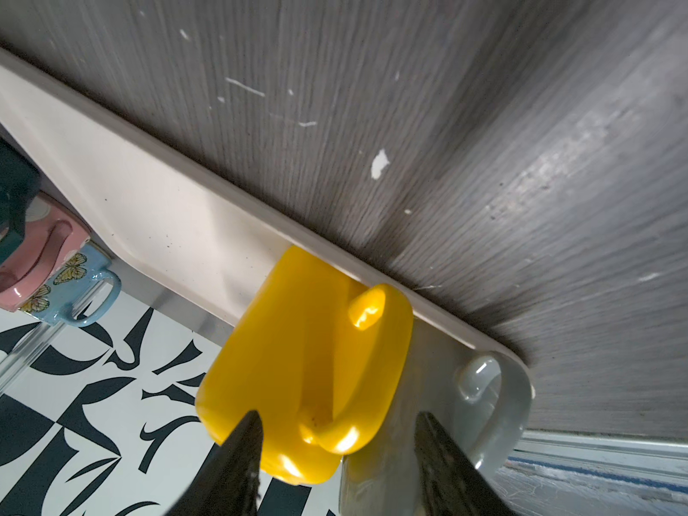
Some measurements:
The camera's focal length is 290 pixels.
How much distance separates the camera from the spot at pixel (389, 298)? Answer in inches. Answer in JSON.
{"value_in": 4.7}
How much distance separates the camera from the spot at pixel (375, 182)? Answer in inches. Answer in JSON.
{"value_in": 4.5}
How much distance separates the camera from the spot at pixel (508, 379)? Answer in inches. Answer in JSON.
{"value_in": 4.8}
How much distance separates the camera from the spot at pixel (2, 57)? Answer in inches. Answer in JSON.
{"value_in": 5.6}
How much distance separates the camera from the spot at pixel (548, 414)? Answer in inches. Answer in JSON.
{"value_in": 8.1}
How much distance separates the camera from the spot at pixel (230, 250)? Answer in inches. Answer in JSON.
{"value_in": 8.9}
